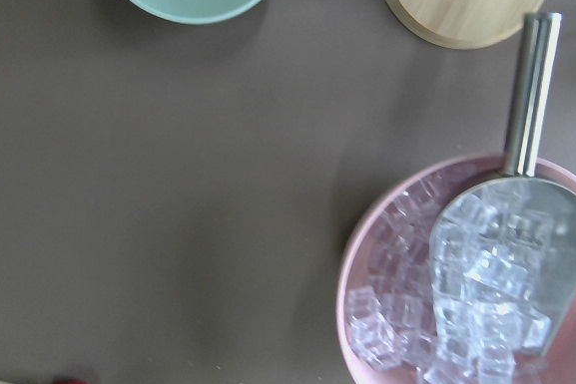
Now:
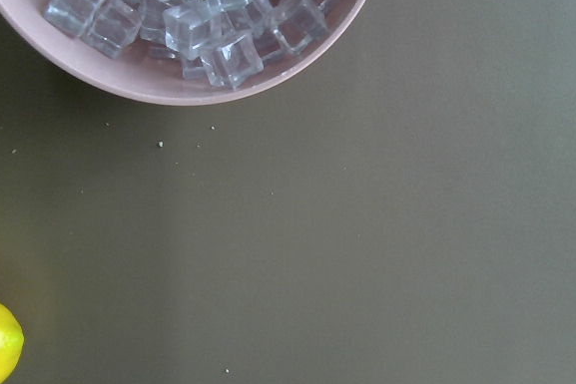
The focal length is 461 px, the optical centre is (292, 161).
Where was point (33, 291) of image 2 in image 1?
out of view
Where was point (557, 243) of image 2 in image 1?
out of view
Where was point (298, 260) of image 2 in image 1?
out of view
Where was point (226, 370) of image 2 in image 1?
out of view
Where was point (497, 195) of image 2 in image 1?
out of view
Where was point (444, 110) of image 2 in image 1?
out of view
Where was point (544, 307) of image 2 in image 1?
out of view
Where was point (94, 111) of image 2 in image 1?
[317, 369]
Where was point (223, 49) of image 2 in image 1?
out of view
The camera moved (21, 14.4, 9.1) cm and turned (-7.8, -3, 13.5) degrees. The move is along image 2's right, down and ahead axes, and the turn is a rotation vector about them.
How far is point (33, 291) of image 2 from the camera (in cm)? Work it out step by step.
In image 1: out of view, so can't triangulate
Depth by eye ≈ 33.0 cm
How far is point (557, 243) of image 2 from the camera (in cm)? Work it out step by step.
In image 1: out of view, so can't triangulate
Depth by eye ≈ 34.5 cm
